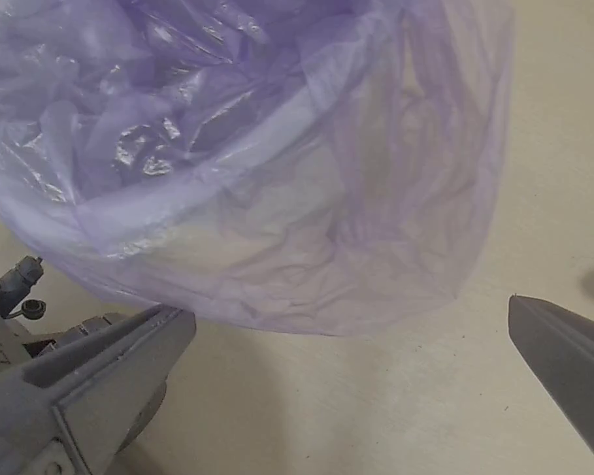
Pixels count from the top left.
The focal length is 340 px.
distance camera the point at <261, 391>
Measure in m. That's 0.322 m.
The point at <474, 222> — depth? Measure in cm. 28.4 cm.
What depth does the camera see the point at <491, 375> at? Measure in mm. 278 mm from the camera.
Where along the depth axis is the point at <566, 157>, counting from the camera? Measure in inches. Estimated at 10.6 in.
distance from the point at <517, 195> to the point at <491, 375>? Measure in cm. Roughly 16.8 cm in a straight line.
